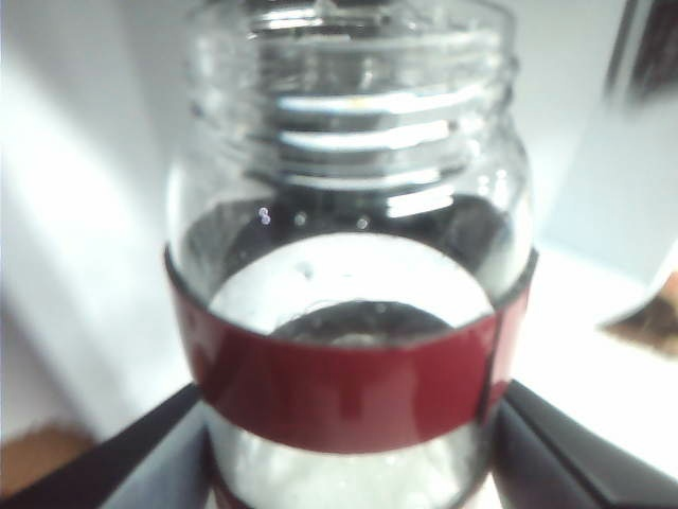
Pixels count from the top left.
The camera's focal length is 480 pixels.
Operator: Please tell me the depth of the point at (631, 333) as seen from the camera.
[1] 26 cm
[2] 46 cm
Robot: [1] 26 cm
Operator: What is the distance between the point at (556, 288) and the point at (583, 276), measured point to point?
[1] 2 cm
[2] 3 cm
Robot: [1] 2 cm
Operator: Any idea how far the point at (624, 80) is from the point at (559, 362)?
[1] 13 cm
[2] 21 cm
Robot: [1] 13 cm
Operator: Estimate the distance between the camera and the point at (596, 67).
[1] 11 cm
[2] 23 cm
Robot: [2] 23 cm
